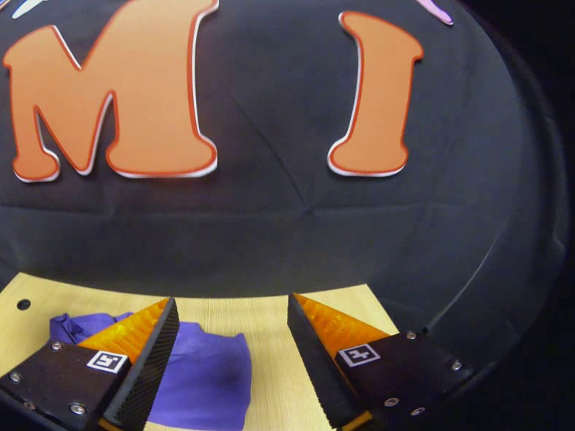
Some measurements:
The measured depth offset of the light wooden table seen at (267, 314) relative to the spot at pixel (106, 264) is 15.7 cm.
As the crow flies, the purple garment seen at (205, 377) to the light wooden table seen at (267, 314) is 23.5 cm.
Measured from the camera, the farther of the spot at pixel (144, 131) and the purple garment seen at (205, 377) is the purple garment seen at (205, 377).
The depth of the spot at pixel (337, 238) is 45.1 cm.
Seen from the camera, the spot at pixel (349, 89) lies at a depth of 26.9 cm.
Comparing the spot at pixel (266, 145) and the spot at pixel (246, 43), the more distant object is the spot at pixel (266, 145).
